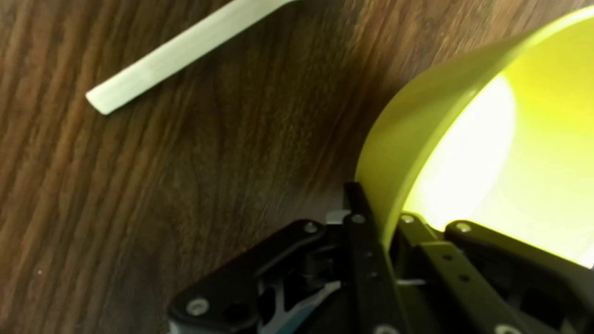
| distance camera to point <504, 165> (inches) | 8.0 |
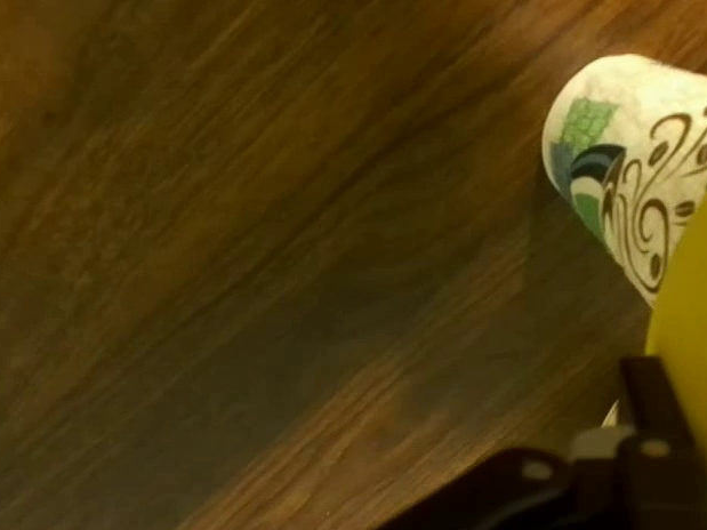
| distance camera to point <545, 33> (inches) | 11.3 |
